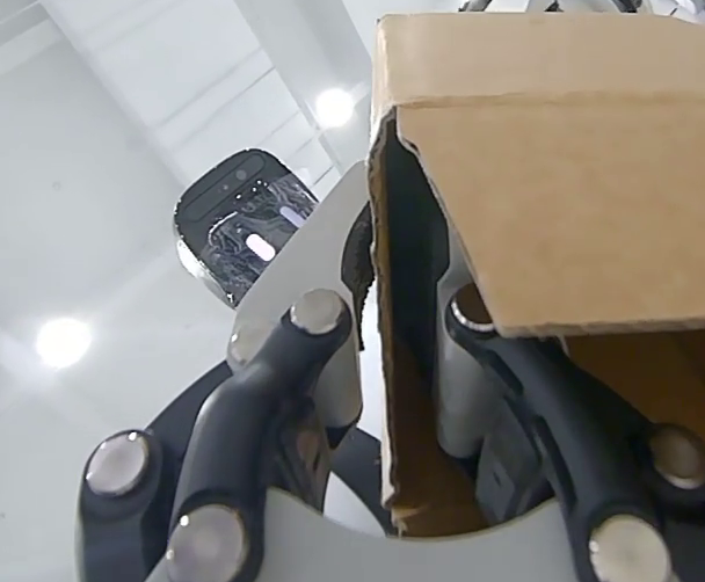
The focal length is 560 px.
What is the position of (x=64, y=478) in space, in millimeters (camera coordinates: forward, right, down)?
(3434, -1551, 984)

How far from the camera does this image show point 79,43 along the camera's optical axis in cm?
248.5

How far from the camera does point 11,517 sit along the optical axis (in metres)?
3.349

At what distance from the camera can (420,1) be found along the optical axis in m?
3.749

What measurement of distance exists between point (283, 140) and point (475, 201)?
3.204 metres

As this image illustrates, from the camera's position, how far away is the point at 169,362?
3.413 meters

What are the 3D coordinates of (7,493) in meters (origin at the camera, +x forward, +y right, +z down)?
(3.307, -1.775, 1.019)

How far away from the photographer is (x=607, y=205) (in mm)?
80

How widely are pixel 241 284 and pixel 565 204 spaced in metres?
0.513

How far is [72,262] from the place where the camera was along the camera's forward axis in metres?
3.021

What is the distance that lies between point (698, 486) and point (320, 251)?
0.236ft

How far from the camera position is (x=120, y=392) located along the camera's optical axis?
332.6 centimetres

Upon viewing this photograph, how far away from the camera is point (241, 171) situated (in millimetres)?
586

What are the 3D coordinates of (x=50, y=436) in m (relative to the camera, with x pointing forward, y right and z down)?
(3.343, -1.597, 0.746)

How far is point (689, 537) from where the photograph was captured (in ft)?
0.217

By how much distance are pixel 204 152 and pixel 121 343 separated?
3.694 ft
